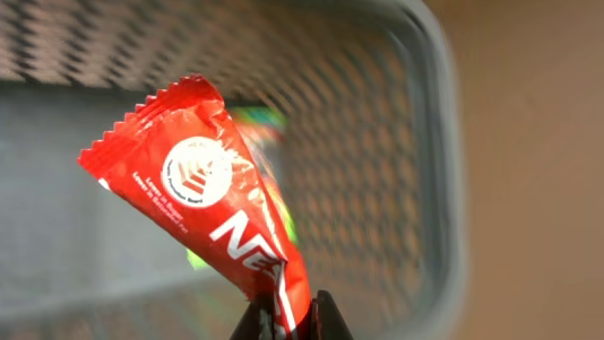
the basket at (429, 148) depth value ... 35 cm
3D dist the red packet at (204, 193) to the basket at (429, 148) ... 30 cm
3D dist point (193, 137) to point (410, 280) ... 32 cm
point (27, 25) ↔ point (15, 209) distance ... 18 cm
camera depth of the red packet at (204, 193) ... 8 cm
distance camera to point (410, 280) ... 35 cm
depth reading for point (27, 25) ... 26 cm
